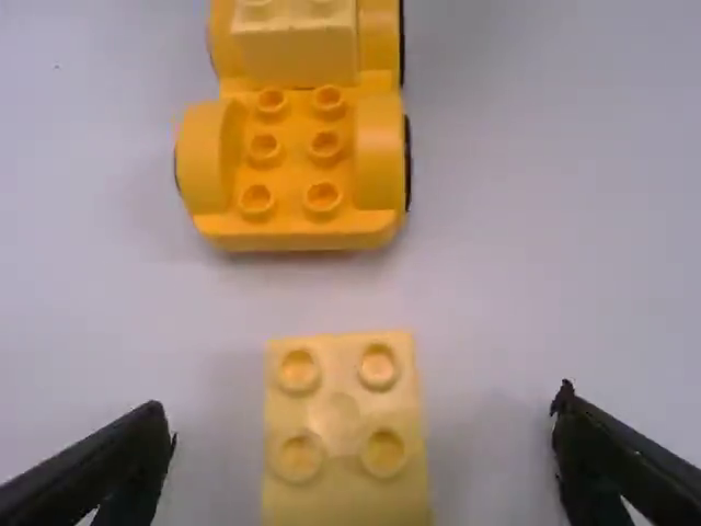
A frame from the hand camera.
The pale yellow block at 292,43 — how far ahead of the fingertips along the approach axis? 5.4 centimetres.
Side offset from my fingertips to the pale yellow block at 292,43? It's 1.8 centimetres left.
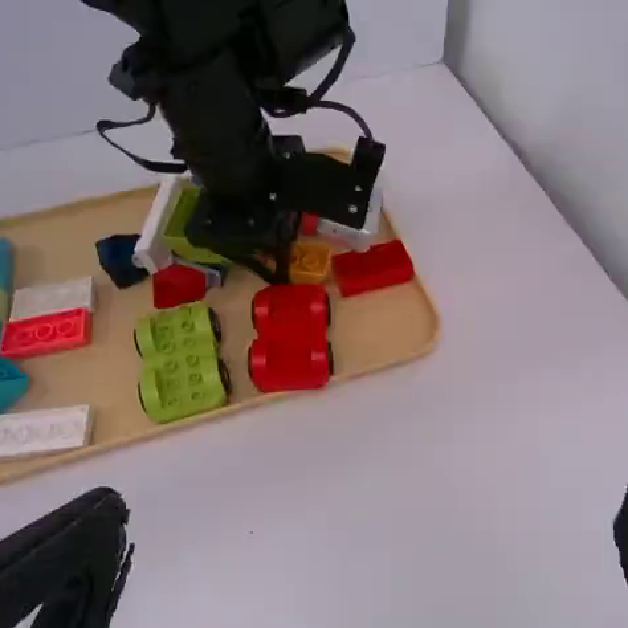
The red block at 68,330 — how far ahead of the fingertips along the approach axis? 29.8 centimetres.
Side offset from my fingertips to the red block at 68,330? It's 24.4 centimetres left.
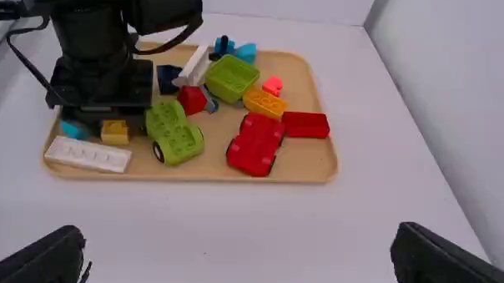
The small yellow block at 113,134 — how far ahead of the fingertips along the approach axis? 28.8 centimetres.
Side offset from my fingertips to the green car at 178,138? It's 7.8 centimetres left.
